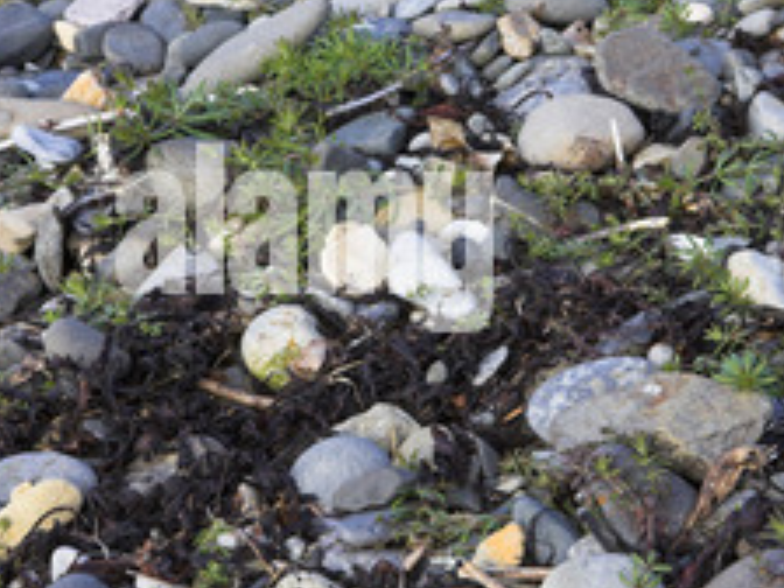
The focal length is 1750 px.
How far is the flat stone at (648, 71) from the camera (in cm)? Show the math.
Opposite edges: (600, 40), (710, 109)
Real span ≈ 27.0 cm
Span in pixels = √((710 − 600)² + (109 − 40)²) = 130 px
Depth = focal length × real span ÷ span in pixels = 1750 × 27.0 ÷ 130 = 363.5 cm
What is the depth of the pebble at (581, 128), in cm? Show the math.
Opposite edges: (516, 136), (645, 131)
Real span ≈ 26.0 cm
Span in pixels = √((645 − 516)² + (136 − 131)²) = 129 px
Depth = focal length × real span ÷ span in pixels = 1750 × 26.0 ÷ 129 = 352.7 cm
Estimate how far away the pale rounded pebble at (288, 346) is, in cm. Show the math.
Opposite edges: (239, 346), (327, 346)
Real span ≈ 16.5 cm
Span in pixels = 327 − 239 = 88 px
Depth = focal length × real span ÷ span in pixels = 1750 × 16.5 ÷ 88 = 328.1 cm
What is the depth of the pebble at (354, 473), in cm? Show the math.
Opposite edges: (291, 473), (403, 474)
Real span ≈ 19.4 cm
Span in pixels = √((403 − 291)² + (474 − 473)²) = 112 px
Depth = focal length × real span ÷ span in pixels = 1750 × 19.4 ÷ 112 = 303.1 cm
